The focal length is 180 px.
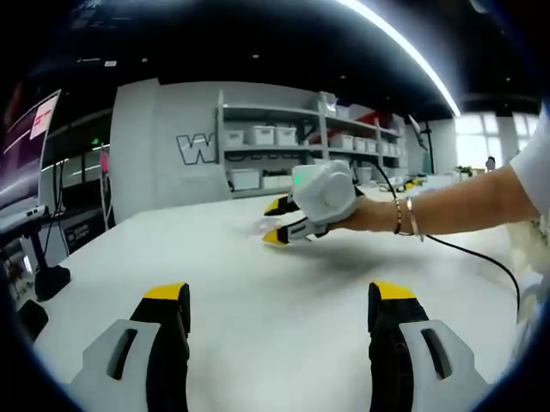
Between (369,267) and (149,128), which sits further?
(149,128)

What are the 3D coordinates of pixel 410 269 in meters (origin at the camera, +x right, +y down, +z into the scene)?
(0.179, 0.085, 0.187)

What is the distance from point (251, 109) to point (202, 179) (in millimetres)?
1406

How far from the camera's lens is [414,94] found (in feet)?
8.911

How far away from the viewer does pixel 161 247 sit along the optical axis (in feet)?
1.083

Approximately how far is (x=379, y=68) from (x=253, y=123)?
2.553 m

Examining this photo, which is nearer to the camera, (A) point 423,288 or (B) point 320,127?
(A) point 423,288

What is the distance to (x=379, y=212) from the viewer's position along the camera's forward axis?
0.223m

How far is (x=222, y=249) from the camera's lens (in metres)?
0.326

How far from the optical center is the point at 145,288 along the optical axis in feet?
0.583

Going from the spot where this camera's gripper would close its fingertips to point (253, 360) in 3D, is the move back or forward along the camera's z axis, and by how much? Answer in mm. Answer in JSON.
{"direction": "back", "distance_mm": 27}

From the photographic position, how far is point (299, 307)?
16.0 centimetres

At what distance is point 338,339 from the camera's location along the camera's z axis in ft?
0.366

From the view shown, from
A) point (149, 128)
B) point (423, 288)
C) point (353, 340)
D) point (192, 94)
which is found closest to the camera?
point (353, 340)

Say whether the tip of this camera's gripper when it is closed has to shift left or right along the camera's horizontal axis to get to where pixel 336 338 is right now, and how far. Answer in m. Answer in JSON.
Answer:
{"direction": "right", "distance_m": 0.050}

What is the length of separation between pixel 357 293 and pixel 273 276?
108mm

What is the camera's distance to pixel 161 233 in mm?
431

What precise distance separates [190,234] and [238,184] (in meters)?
2.055

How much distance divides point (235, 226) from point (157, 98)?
291.8 centimetres

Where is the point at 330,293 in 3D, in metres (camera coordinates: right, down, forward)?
(0.057, 0.095, 0.177)

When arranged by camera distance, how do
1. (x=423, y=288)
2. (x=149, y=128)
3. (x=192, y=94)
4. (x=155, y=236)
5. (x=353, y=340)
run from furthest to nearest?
(x=192, y=94), (x=149, y=128), (x=155, y=236), (x=423, y=288), (x=353, y=340)

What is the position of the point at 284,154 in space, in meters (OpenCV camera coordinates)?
(0.103, -0.888, 3.024)

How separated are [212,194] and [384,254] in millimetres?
1236

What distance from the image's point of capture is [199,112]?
2.389m

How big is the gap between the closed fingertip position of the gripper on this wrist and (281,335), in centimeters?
5.8

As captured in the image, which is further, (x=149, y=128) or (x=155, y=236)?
(x=149, y=128)

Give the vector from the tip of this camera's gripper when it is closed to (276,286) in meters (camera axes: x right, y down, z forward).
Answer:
(0.001, 0.045, 0.078)
